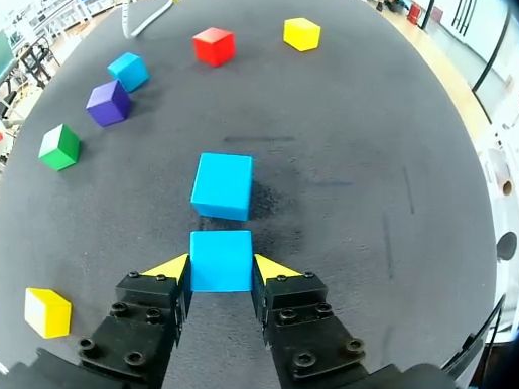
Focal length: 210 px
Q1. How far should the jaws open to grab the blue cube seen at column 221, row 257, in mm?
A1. 28 millimetres

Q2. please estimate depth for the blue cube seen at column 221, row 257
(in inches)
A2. It's 3.7 inches away.

